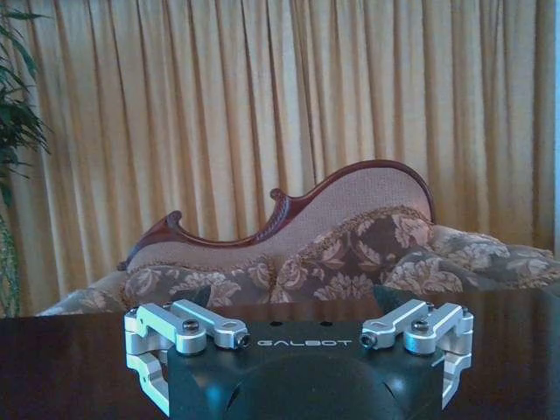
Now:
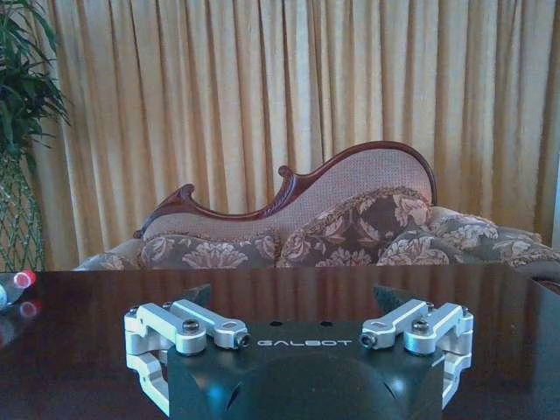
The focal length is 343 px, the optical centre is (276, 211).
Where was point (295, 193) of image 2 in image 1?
[288, 217]
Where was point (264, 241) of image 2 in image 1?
[258, 269]
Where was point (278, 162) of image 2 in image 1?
[269, 185]
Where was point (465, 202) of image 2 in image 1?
[462, 220]
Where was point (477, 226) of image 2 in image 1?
[484, 244]
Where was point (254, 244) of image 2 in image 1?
[247, 272]
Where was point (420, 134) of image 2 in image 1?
[412, 152]
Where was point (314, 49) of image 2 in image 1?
[301, 70]
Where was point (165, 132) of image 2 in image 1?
[151, 158]
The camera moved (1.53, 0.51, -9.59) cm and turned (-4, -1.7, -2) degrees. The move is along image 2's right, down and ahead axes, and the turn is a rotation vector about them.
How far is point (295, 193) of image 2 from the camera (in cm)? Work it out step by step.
Same point in image 1: (288, 217)
Lens distortion: small
With the camera's turn undone = (288, 217) rotated by (4, 1.7, 2) degrees = (298, 194)
Disparity in x = 298 − 295 = 3 px, too small to triangulate
Depth by eye ≈ 192.8 cm
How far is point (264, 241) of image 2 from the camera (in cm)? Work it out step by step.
Same point in image 1: (258, 269)
Lens distortion: small
With the camera's turn undone = (258, 269) rotated by (4, 1.7, 2) degrees = (267, 244)
Disparity in x = 267 − 264 = 3 px, too small to triangulate
Depth by eye ≈ 176.9 cm
